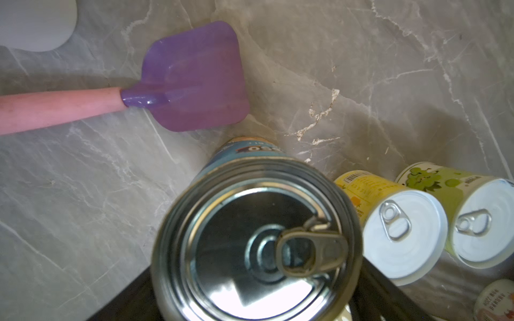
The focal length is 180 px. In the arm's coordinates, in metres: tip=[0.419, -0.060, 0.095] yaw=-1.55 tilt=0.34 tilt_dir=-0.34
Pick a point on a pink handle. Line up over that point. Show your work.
Pink handle: at (67, 103)
Going straight down, the gripper lands at: (258, 256)
Gap right in the image ≈ -0.134 m
Gap up in the image ≈ 0.081 m
Image right, in the arm's axes = (cos(yaw), sin(yaw)) = (cos(-1.55), sin(-1.55)) = (0.021, -1.000)
Image up, in the arm's axes = (-sin(yaw), cos(yaw)) = (1.000, 0.021)
Move = gap right × image right + gap up × image up = -0.134 × (0.021, -1.000) + 0.081 × (1.000, 0.021) = (0.078, 0.136) m
New position = tip + move = (0.419, -0.060) + (0.078, 0.136) = (0.497, 0.076) m
Distance to move = √(0.078² + 0.136²) = 0.157 m
Lined up before the move (within 0.02 m)? 0.157 ≥ 0.02, so no
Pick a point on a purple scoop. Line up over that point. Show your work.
Purple scoop: at (190, 89)
Going straight down, the gripper lands at: (258, 256)
Gap right in the image ≈ -0.048 m
Gap up in the image ≈ 0.093 m
Image right, in the arm's axes = (cos(yaw), sin(yaw)) = (cos(-1.55), sin(-1.55)) = (0.021, -1.000)
Image up, in the arm's axes = (-sin(yaw), cos(yaw)) = (1.000, 0.021)
Move = gap right × image right + gap up × image up = -0.048 × (0.021, -1.000) + 0.093 × (1.000, 0.021) = (0.092, 0.050) m
New position = tip + move = (0.419, -0.060) + (0.092, 0.050) = (0.511, -0.010) m
Distance to move = √(0.092² + 0.050²) = 0.105 m
Lined up before the move (within 0.02 m)? 0.105 ≥ 0.02, so no
